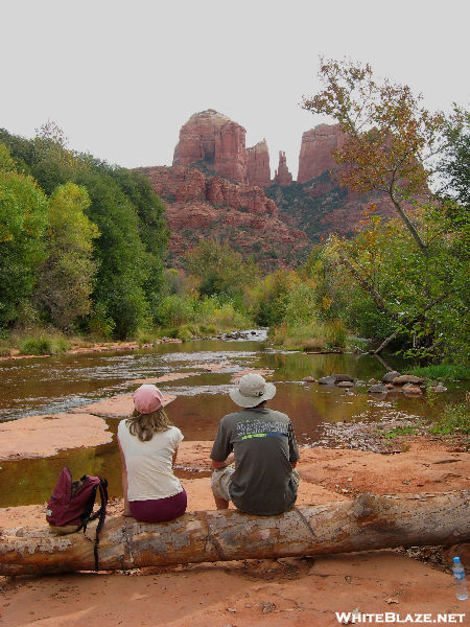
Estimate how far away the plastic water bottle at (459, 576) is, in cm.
293.4
